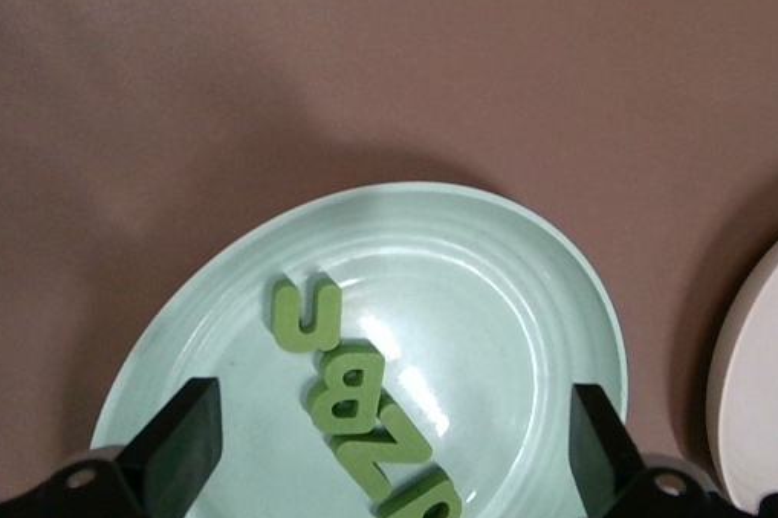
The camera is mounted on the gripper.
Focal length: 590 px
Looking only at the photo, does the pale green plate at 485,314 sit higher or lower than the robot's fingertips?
Higher

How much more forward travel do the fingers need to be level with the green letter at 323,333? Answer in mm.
~43 millimeters

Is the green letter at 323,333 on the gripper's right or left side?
Left

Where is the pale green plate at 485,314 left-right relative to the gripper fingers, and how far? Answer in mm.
Right 31 millimeters

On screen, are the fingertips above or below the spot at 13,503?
Above

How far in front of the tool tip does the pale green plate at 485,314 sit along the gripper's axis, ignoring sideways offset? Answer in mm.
~74 millimeters

